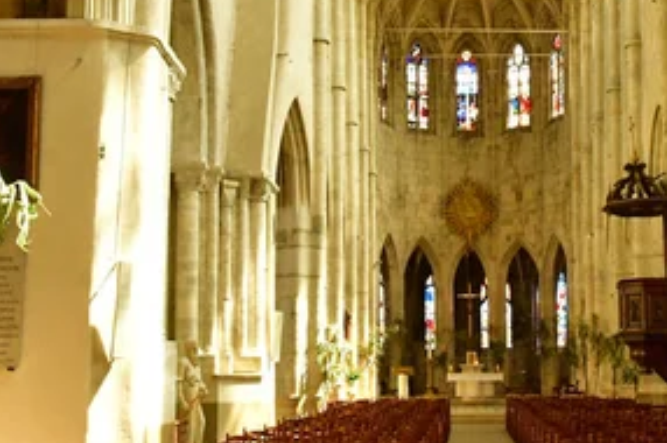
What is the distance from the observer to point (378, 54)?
155ft

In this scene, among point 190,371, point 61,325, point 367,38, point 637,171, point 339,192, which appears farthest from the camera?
point 367,38

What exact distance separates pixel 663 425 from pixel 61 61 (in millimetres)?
9536

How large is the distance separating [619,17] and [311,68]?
9.54 meters

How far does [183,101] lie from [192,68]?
0.56 m

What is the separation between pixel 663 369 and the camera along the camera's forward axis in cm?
2181

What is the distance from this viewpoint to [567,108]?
1717 inches

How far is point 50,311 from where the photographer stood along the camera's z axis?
37.2ft

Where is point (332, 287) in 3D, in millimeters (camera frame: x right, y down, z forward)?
(-8, 1891, 32389)

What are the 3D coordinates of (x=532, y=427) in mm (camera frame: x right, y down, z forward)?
(3457, 3585, 19371)

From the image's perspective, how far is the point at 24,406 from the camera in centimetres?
1121

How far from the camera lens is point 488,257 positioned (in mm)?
48641

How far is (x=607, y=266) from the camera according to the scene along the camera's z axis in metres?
33.1

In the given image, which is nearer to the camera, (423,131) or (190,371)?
(190,371)

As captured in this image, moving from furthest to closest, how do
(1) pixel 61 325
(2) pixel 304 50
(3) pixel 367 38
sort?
(3) pixel 367 38 > (2) pixel 304 50 > (1) pixel 61 325

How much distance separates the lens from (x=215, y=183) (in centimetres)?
1874

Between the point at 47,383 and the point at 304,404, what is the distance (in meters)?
17.0

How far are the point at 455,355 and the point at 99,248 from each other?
37398mm

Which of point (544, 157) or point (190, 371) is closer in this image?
point (190, 371)

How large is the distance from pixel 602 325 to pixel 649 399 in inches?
310

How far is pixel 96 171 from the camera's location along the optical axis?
38.0ft

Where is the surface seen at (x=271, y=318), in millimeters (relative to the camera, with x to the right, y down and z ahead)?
(-1191, 1901, 22534)
